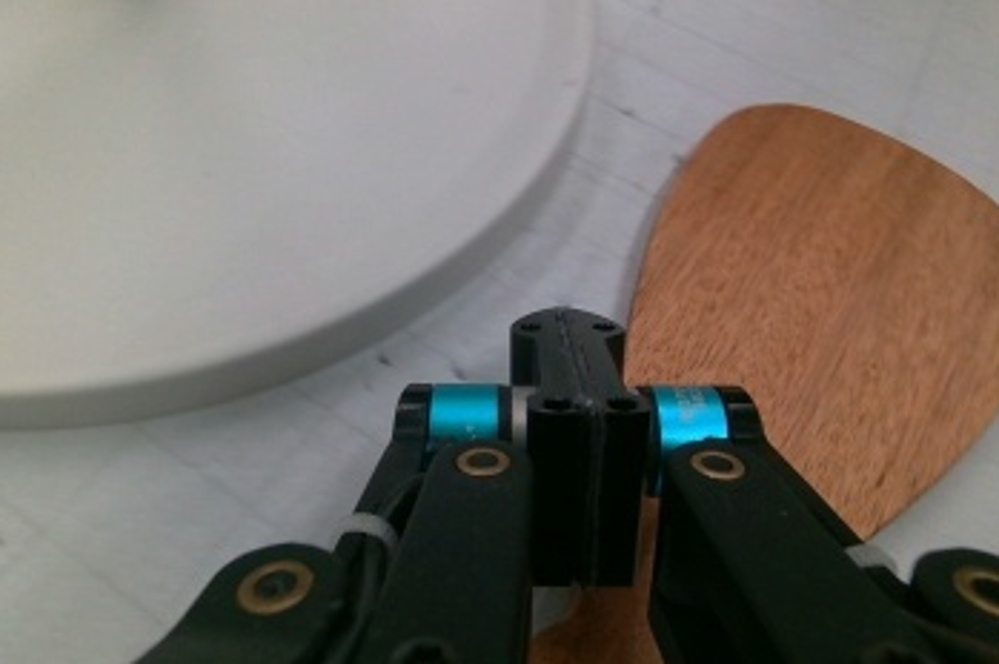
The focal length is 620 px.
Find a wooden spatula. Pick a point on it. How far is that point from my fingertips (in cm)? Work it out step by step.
Where the fingertips would meet: pixel (554, 376), depth: about 11.4 cm
Wooden spatula: pixel (840, 293), depth: about 12.6 cm
Ahead = object depth - fingertip depth = 12.6 - 11.4 = 1.2 cm
Right of the fingertips: about 5.9 cm
Down from the fingertips: about -1.6 cm
Distance = sqrt(ahead^2 + right^2 + down^2) = sqrt(1.2^2 + 5.9^2 + (-1.6)^2) = 6.2 cm
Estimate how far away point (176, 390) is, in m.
0.10
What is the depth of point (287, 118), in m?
0.12
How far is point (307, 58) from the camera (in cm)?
13.1
